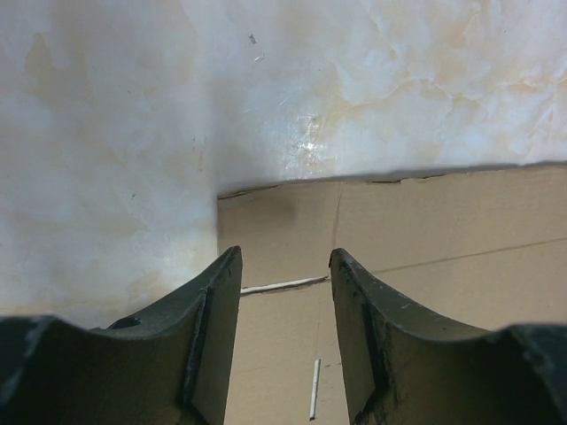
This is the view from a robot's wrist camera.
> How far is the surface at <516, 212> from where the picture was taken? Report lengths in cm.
22.0 centimetres
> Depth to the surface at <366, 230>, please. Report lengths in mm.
188 millimetres
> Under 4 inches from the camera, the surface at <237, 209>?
no
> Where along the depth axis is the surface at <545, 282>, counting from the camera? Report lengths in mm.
265 millimetres
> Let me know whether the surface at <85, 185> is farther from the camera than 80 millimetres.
yes
